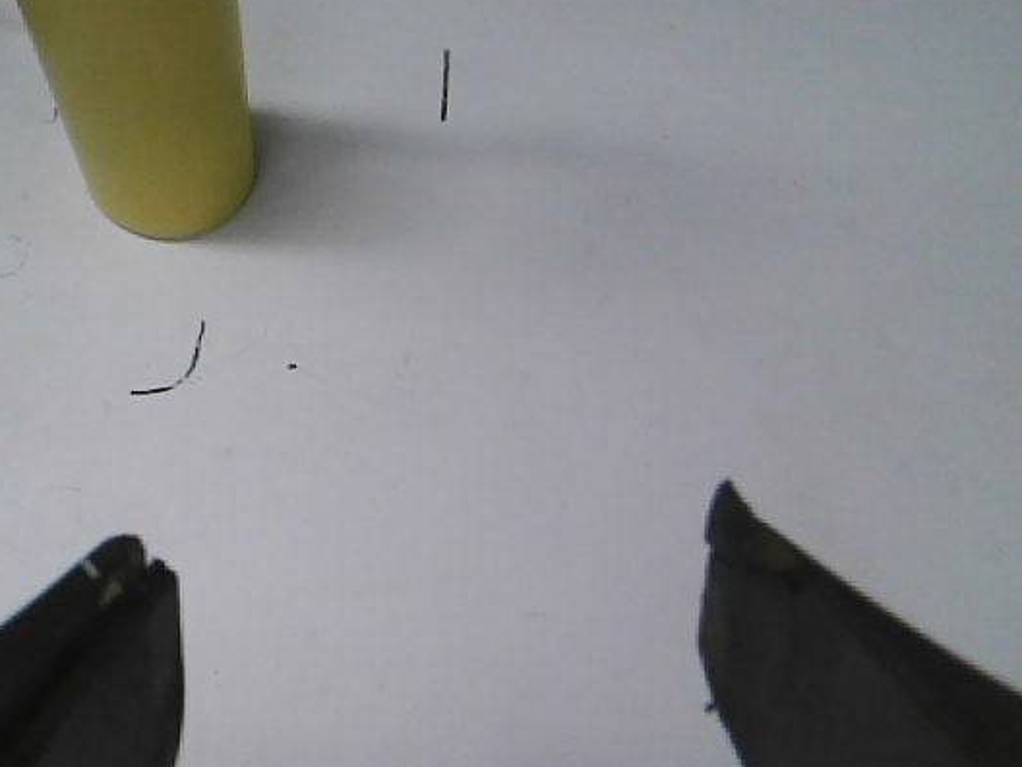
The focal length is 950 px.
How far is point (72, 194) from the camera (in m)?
0.37
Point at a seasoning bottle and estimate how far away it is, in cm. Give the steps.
Location: (146, 61)
Edges: (44, 70), (243, 49)
Span in pixels = sqrt((243 - 44)**2 + (70 - 49)**2) = 200 px
Actual span ~ 6.0 cm
Depth = focal length * actual span / span in pixels = 950 * 6.0 / 200 = 28.5 cm
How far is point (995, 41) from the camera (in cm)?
45.1
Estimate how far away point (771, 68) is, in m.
0.43
